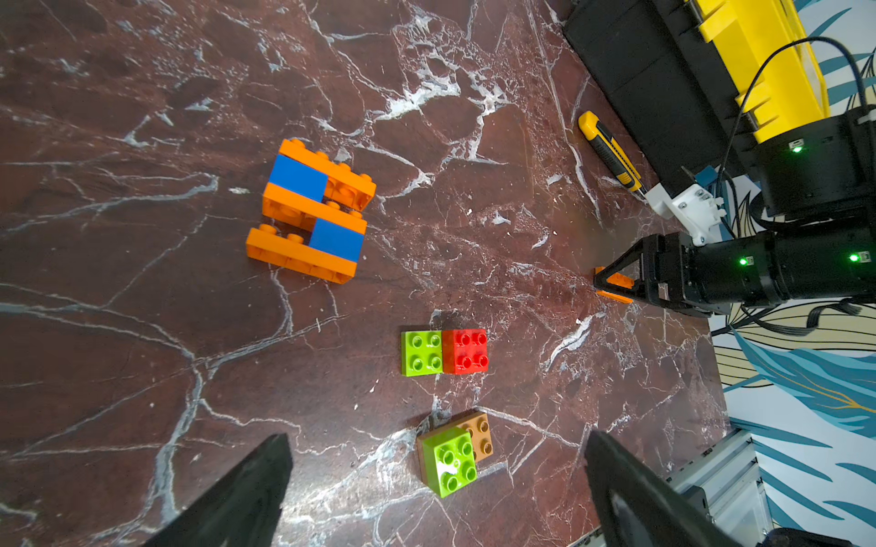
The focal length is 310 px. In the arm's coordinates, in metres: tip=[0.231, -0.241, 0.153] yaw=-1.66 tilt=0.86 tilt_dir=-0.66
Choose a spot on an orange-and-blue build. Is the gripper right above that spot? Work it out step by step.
Orange-and-blue build: at (317, 196)
Going straight down, the gripper lands at: (327, 392)
Error right in the picture ≈ -0.023 m
Error up in the picture ≈ 0.117 m
Picture right, in the arm's axes = (cos(yaw), sin(yaw)) = (cos(-1.66), sin(-1.66)) = (-0.089, -0.996)
Picture up, in the arm's axes = (-sin(yaw), cos(yaw)) = (0.996, -0.089)
Move = error right × picture right + error up × picture up = -0.023 × (-0.089, -0.996) + 0.117 × (0.996, -0.089) = (0.119, 0.012) m
New position = tip + move = (0.231, -0.241) + (0.119, 0.012) = (0.350, -0.229) m
Distance to move = √(0.119² + 0.012²) = 0.120 m
Lined up (within 0.02 m)? 0.120 ≥ 0.02, so no
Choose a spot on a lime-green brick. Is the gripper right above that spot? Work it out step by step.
Lime-green brick: at (448, 451)
Going straight down, the gripper lands at: (327, 392)
Error right in the picture ≈ 0.076 m
Error up in the picture ≈ -0.038 m
Picture right, in the arm's axes = (cos(yaw), sin(yaw)) = (cos(-1.66), sin(-1.66)) = (-0.089, -0.996)
Picture up, in the arm's axes = (-sin(yaw), cos(yaw)) = (0.996, -0.089)
Move = error right × picture right + error up × picture up = 0.076 × (-0.089, -0.996) + (-0.038) × (0.996, -0.089) = (-0.045, -0.072) m
New position = tip + move = (0.231, -0.241) + (-0.045, -0.072) = (0.186, -0.313) m
Distance to move = √((-0.045)² + (-0.072)²) = 0.085 m
Lined up (within 0.02 m)? 0.085 ≥ 0.02, so no
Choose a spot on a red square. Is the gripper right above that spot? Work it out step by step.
Red square: at (463, 344)
Going straight down, the gripper lands at: (327, 392)
Error right in the picture ≈ 0.090 m
Error up in the picture ≈ 0.029 m
Picture right, in the arm's axes = (cos(yaw), sin(yaw)) = (cos(-1.66), sin(-1.66)) = (-0.089, -0.996)
Picture up, in the arm's axes = (-sin(yaw), cos(yaw)) = (0.996, -0.089)
Move = error right × picture right + error up × picture up = 0.090 × (-0.089, -0.996) + 0.029 × (0.996, -0.089) = (0.021, -0.092) m
New position = tip + move = (0.231, -0.241) + (0.021, -0.092) = (0.252, -0.333) m
Distance to move = √(0.021² + (-0.092)²) = 0.094 m
Lined up (within 0.02 m)? 0.094 ≥ 0.02, so no
